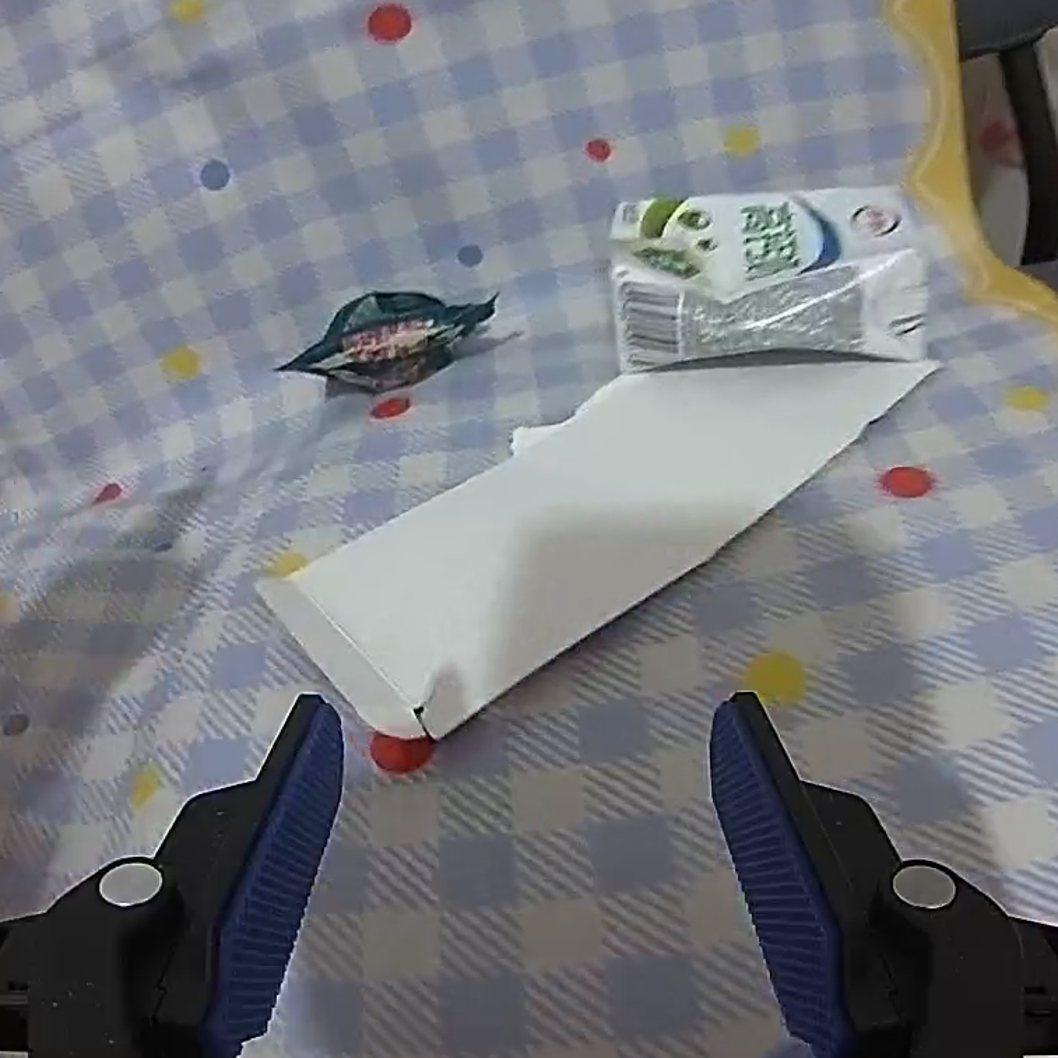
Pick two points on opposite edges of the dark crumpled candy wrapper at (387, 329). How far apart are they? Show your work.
Physical size ≈ 3.7 cm
Opposite edges: (383, 391), (390, 291)
Apparent size = √((390 − 383)² + (391 − 291)²) = 100 px
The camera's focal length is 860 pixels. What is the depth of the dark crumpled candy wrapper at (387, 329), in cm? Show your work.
Depth = focal length × physical size / apparent size = 860 × 3.7 / 100 = 31.8 cm
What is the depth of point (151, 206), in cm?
29.6
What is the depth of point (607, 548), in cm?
22.6
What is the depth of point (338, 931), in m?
0.15
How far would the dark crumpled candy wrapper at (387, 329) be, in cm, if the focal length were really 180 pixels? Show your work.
Depth = focal length × physical size / apparent size = 180 × 3.7 / 100 = 6.7 cm
